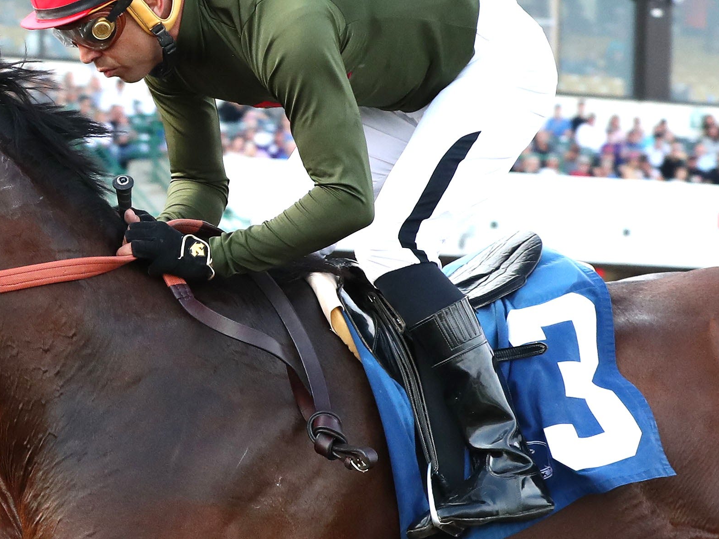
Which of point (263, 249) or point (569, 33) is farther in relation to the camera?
point (569, 33)

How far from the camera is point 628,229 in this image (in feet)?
124

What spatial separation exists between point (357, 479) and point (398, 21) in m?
0.89

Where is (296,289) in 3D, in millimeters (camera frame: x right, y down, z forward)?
(-122, 39, 6900)

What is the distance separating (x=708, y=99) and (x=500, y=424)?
40.2 metres

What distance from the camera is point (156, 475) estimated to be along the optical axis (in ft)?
20.1

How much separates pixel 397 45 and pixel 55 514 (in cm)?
119

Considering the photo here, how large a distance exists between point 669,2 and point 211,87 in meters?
39.4

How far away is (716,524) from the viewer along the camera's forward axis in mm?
6963

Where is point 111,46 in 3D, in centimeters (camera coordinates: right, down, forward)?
(-45, -40, 639)

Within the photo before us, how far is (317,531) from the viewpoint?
20.7 feet

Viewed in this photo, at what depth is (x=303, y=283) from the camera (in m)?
6.92

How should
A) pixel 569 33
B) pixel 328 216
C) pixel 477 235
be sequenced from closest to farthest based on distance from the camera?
pixel 328 216
pixel 477 235
pixel 569 33

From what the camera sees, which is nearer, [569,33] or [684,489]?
[684,489]

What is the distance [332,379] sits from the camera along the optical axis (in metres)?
6.58

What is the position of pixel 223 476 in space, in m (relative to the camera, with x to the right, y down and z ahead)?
(-0.24, 0.36, 6.19)

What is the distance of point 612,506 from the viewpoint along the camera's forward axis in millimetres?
6815

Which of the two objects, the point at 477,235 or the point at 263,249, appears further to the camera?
the point at 477,235

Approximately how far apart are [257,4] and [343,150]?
1.14ft

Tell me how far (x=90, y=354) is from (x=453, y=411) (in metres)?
0.70

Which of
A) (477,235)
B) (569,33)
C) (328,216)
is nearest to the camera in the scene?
(328,216)

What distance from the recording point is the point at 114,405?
6273mm

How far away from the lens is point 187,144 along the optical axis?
7200mm
